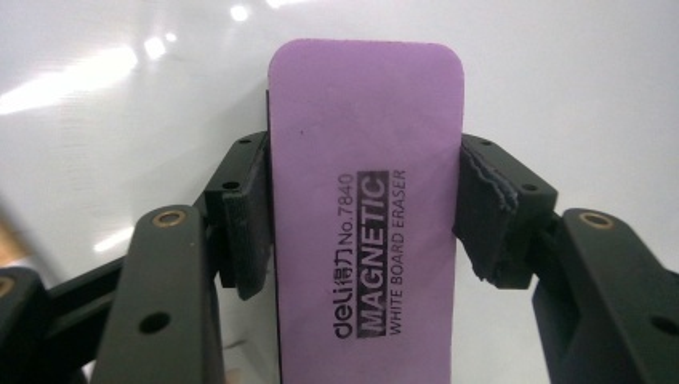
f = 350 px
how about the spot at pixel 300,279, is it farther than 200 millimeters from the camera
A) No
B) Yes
A
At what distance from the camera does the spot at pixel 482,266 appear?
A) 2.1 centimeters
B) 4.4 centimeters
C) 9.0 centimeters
C
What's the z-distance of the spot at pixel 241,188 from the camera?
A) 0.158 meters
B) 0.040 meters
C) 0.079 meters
C
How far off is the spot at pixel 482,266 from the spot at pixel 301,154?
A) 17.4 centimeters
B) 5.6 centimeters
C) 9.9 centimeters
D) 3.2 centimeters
B
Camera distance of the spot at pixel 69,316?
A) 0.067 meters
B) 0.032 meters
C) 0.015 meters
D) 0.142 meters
A
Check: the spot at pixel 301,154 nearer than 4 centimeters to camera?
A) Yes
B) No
B
